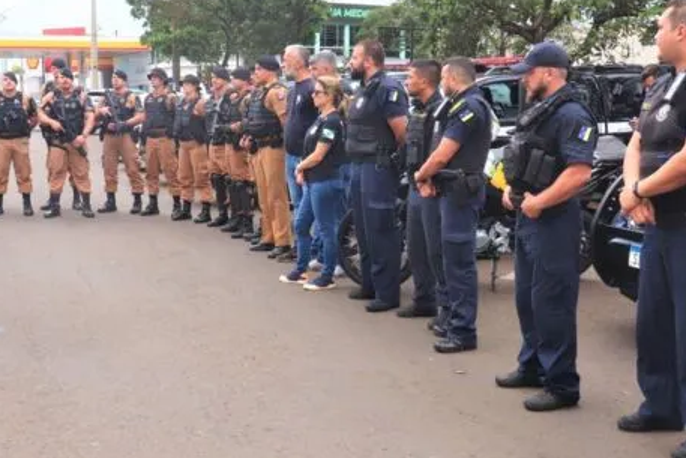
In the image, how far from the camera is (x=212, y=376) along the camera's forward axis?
5.92 m

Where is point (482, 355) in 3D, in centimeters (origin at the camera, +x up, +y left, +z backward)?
(-81, -90, -657)

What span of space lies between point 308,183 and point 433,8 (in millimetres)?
13789

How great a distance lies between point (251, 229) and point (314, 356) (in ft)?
17.3

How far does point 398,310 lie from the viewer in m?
7.84

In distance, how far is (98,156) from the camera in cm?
2521

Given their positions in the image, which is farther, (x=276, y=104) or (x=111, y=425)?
(x=276, y=104)

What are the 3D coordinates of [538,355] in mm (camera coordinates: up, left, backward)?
(-705, -1088, -5699)

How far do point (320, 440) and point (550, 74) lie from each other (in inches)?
88.3

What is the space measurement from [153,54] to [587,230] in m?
39.3

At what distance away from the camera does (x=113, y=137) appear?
13398 millimetres

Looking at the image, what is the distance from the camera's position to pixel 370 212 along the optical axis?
307 inches

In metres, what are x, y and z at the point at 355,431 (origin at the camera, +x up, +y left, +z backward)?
(-1.00, -0.06, -5.00)

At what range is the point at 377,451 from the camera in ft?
15.5

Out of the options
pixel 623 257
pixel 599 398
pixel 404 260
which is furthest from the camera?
pixel 404 260

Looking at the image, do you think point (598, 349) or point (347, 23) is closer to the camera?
point (598, 349)

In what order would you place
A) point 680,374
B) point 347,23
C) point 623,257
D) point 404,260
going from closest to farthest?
point 680,374
point 623,257
point 404,260
point 347,23

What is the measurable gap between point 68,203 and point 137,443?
10600 millimetres

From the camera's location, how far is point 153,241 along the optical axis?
36.5 ft

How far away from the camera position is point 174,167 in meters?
13.4

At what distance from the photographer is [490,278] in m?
9.40

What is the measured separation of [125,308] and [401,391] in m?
2.87

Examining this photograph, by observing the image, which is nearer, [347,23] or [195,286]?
[195,286]
